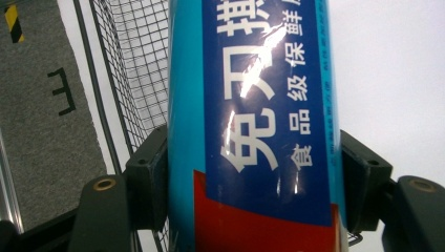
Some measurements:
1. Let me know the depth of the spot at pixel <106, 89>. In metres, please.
~0.279m
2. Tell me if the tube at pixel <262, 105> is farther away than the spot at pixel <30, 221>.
Nope
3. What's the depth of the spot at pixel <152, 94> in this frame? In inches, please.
~11.0in
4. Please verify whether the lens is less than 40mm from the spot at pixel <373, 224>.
Nope
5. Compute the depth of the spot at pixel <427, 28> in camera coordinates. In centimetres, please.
~28.0cm
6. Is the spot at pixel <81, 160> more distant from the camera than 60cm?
Yep
